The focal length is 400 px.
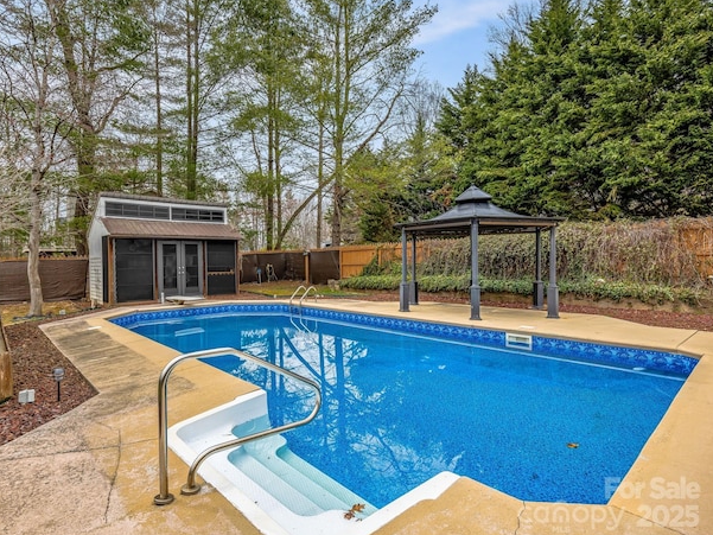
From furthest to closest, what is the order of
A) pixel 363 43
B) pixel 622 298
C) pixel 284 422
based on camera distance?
pixel 363 43 > pixel 622 298 > pixel 284 422

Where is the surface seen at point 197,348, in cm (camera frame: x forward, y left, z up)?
(768, 309, -156)

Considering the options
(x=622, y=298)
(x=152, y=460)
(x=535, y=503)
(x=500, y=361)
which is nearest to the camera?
(x=535, y=503)

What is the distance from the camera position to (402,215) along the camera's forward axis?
18.0 meters

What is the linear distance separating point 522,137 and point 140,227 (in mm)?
13690

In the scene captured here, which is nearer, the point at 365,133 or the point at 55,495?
the point at 55,495

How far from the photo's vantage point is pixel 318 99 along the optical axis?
1451cm

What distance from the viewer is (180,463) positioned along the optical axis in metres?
2.60

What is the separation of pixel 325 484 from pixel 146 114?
51.8ft

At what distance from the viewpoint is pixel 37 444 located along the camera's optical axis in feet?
9.47

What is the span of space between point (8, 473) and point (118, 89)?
11300 millimetres

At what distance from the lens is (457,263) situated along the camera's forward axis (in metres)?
12.8

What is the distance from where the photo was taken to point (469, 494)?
2260 millimetres

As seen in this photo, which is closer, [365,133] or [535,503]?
[535,503]

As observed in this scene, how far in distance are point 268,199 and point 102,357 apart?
13665 mm

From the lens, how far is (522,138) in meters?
14.8

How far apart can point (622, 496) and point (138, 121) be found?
16.1 metres

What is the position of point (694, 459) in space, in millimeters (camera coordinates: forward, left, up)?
(2637, -2183, -1240)

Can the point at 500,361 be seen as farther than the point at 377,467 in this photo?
Yes

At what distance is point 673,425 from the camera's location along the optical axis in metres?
3.17

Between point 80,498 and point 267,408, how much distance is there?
2147 mm

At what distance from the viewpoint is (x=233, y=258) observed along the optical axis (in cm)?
1440

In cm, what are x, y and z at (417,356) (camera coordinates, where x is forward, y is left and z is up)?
(679, -102, -150)
